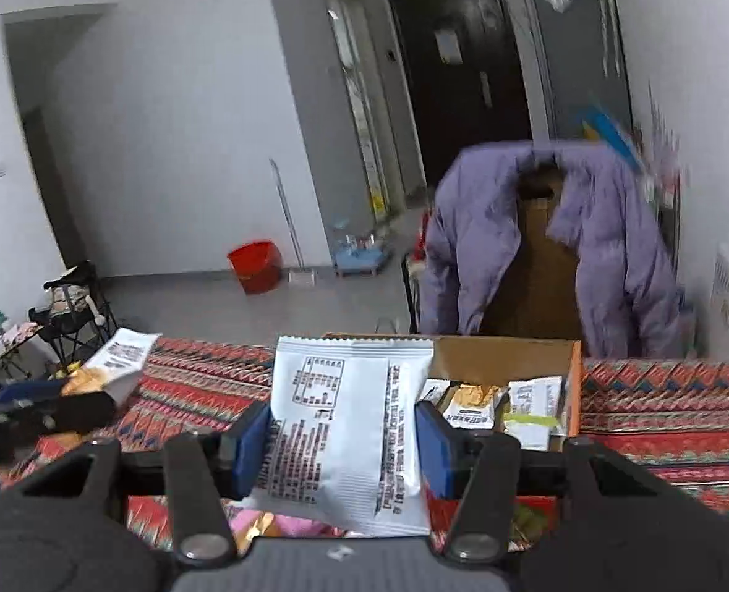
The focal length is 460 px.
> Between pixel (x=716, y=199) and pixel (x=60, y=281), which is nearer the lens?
Pixel (x=716, y=199)
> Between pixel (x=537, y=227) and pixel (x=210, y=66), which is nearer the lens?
Pixel (x=537, y=227)
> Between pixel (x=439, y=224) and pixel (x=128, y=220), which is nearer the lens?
Pixel (x=439, y=224)
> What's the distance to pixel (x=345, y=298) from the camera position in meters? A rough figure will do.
2.8 meters
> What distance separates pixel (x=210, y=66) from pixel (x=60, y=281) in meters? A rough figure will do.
1.7 meters
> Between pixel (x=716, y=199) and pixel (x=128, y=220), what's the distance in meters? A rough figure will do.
4.1 meters
